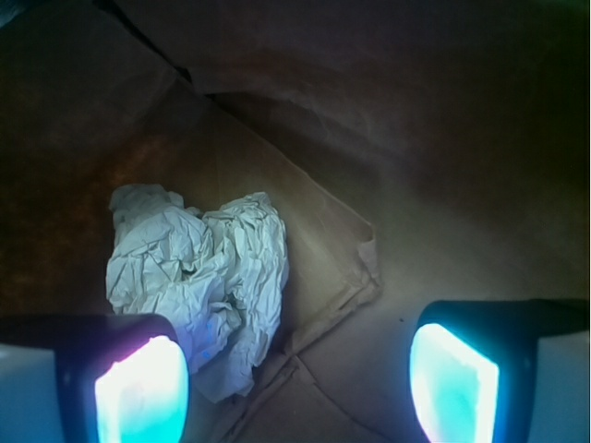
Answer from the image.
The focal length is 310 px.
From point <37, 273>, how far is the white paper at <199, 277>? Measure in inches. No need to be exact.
They're about 3in apart.
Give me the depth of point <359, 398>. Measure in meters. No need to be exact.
Approximately 0.10m.
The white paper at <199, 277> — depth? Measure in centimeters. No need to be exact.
I'd estimate 8cm.
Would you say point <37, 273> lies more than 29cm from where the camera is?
no
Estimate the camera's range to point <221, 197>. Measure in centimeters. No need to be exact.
The camera is 12cm from point <221, 197>.
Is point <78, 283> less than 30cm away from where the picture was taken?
yes
